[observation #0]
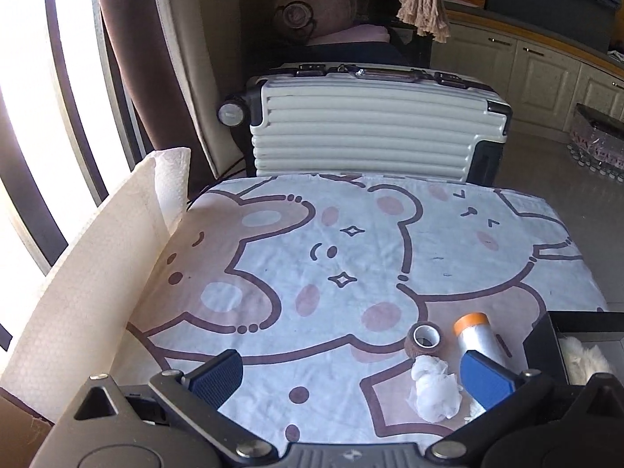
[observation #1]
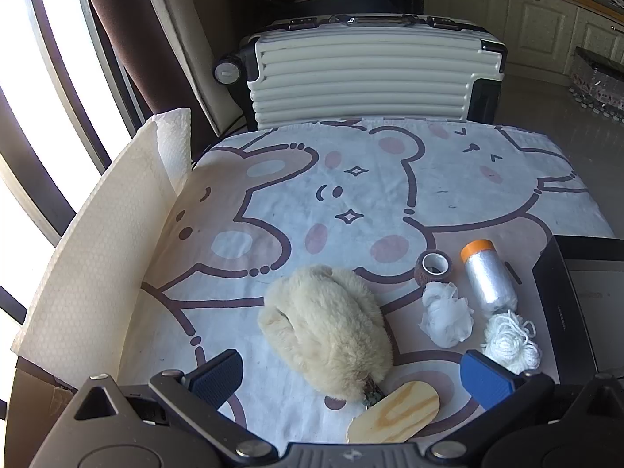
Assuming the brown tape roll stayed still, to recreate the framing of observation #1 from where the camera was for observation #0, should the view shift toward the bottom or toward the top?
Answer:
toward the bottom
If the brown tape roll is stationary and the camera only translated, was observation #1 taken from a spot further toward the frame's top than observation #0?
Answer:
no
